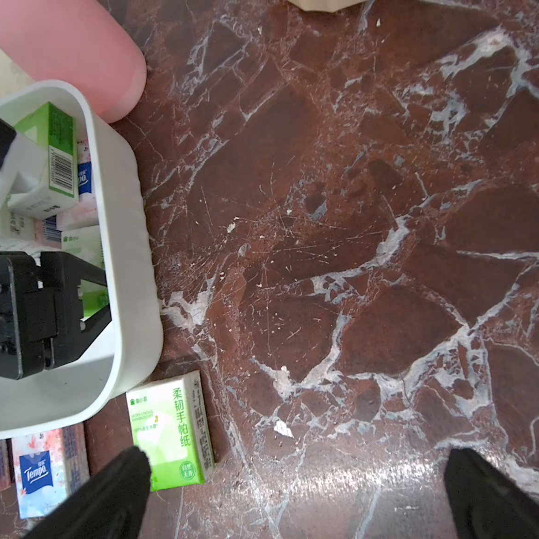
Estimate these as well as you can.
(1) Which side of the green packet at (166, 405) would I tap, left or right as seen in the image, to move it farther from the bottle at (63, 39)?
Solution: left
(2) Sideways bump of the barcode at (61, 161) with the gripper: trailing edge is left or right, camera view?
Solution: right
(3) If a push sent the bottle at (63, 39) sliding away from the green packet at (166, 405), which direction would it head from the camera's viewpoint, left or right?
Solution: left
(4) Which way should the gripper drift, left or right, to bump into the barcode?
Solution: left
